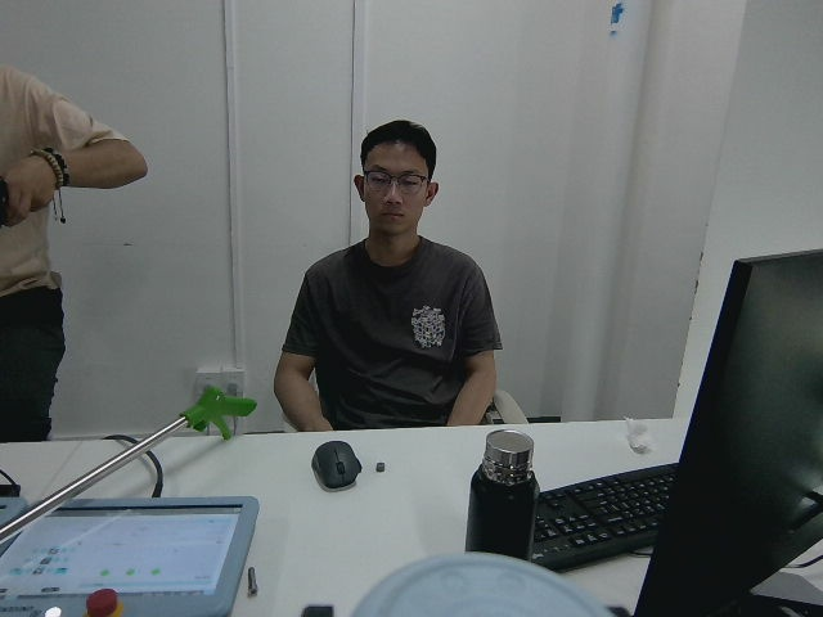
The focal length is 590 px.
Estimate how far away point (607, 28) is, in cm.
205.3
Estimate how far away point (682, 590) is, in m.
0.471
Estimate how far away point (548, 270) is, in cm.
238.2
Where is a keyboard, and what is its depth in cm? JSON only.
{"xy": [605, 517], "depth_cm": 82.2}
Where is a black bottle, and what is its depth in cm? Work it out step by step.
Pixel: (504, 494)
Edges: (471, 489), (538, 497)
Size in pixels = √((538 − 471)² + (497 − 489)²) = 67 px
Real size ≈ 6.6 cm
Depth = focal length × real size ÷ size in pixels = 590 × 6.6 ÷ 67 = 58.1 cm
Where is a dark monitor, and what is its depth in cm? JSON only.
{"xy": [743, 513], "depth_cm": 47.9}
